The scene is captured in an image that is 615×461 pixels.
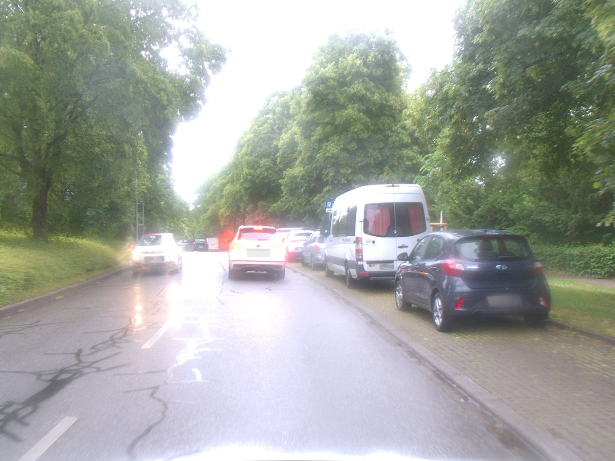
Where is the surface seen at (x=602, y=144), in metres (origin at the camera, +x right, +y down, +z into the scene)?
(3.30, -0.92, 7.04)

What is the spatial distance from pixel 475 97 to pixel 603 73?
19.8 ft

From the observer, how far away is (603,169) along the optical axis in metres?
7.71

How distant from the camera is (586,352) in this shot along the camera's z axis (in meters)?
7.81

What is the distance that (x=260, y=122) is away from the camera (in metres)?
64.4

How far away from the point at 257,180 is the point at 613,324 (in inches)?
2143

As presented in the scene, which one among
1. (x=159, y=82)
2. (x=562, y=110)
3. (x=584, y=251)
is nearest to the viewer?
(x=562, y=110)

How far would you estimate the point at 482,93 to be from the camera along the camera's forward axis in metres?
12.5

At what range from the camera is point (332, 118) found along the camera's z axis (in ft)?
127

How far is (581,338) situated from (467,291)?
163 centimetres

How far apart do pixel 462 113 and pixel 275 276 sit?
392 inches

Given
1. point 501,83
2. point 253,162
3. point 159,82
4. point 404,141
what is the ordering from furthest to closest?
point 253,162
point 404,141
point 159,82
point 501,83

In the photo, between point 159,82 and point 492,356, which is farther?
point 159,82

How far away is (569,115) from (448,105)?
4.01 m

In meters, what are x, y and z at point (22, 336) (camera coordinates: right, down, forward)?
(-4.37, 1.56, 9.42)

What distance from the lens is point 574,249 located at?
29.0 m

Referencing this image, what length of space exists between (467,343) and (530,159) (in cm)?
679

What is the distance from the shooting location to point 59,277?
17244 mm

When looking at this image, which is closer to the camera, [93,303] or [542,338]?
[542,338]

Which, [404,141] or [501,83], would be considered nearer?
[501,83]

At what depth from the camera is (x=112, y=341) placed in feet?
28.6

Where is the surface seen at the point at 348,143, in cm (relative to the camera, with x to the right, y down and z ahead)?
(247, -506, 3790)

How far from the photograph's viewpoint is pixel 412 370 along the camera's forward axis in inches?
279
